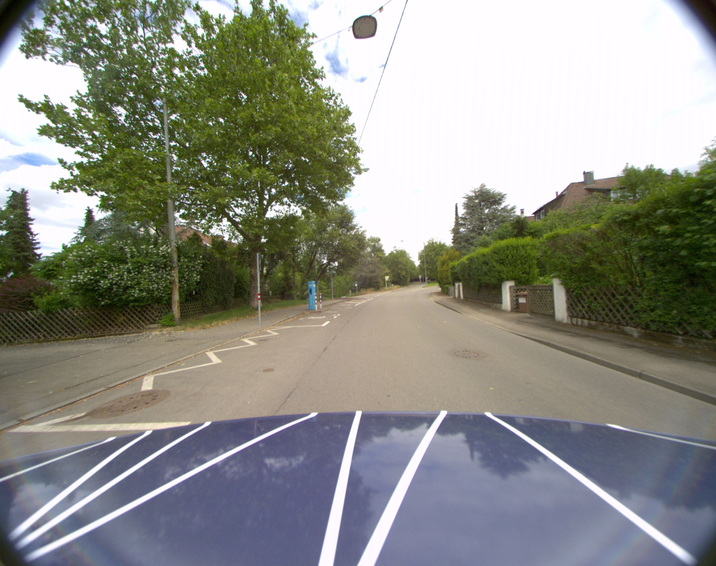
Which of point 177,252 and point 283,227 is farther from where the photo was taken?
point 283,227

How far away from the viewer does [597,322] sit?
676cm

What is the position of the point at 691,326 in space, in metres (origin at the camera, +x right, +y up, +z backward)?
(6.26, -0.77, -4.74)

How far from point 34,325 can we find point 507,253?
748 inches

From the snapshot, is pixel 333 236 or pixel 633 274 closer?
pixel 633 274

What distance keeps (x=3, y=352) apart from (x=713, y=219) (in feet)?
60.0

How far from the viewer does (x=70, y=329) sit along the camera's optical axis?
9005mm

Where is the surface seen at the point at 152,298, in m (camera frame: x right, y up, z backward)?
(-7.38, -0.45, -8.97)

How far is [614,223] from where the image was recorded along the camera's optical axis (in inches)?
238

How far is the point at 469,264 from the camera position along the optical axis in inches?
618

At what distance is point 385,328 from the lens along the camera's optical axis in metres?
8.94

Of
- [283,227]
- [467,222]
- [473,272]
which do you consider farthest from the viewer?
[467,222]

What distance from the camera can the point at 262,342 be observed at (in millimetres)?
7841

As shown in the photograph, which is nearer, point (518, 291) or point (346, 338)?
point (346, 338)

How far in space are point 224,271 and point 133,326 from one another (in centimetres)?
548

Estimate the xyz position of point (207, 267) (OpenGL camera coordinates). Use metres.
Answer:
(-7.62, 0.92, -12.56)

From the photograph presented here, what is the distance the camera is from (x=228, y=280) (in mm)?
14495

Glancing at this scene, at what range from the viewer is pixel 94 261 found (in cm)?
854

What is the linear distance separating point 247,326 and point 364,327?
202 inches

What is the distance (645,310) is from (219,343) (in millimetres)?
10952

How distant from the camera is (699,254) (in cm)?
439

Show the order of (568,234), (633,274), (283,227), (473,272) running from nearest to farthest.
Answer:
(633,274) → (568,234) → (473,272) → (283,227)

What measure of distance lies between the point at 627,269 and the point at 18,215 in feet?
125
